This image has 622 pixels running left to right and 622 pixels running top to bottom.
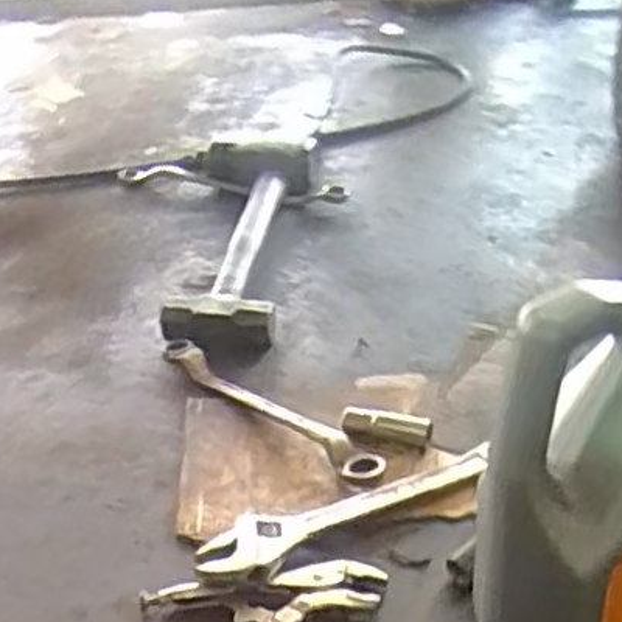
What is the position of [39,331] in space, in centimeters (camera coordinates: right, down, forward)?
(-29.3, 2.3, 109.1)

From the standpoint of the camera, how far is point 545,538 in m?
0.568

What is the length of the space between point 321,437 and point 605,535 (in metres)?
0.352

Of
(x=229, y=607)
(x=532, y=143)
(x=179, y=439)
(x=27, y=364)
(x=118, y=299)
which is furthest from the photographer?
(x=532, y=143)

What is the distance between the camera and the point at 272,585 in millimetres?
727

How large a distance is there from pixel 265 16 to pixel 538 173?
0.900 metres

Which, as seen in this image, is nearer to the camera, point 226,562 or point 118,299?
point 226,562

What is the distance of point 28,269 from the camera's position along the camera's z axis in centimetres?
126.9

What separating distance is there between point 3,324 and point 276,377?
339 mm

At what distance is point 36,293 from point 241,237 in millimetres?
247

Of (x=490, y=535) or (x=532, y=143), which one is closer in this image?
(x=490, y=535)

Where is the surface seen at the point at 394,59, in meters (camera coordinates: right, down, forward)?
(0.155, -0.467, 1.874)

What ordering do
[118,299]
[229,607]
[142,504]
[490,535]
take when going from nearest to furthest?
[490,535] → [229,607] → [142,504] → [118,299]

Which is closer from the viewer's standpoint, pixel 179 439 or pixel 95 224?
pixel 179 439

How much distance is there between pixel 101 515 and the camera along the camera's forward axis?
83.5 centimetres

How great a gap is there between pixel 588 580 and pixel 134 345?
0.610 metres

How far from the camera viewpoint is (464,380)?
949 millimetres

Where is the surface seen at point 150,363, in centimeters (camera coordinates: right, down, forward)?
(-16.4, 5.3, 102.6)

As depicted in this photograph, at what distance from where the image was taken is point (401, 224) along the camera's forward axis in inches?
50.47

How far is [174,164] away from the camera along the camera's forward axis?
1435mm

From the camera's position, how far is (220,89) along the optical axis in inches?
71.81

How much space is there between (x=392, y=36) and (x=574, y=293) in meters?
1.525

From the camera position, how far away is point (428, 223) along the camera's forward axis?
1267 mm
